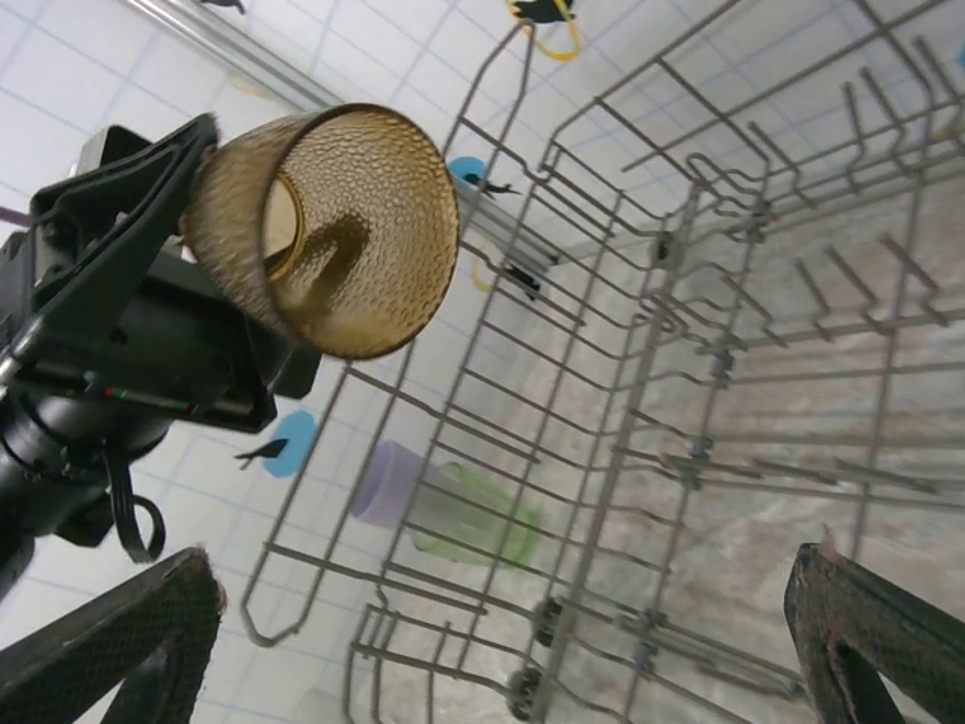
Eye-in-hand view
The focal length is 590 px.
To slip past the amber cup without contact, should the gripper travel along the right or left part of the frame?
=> Right.
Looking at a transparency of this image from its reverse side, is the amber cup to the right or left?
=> Right.
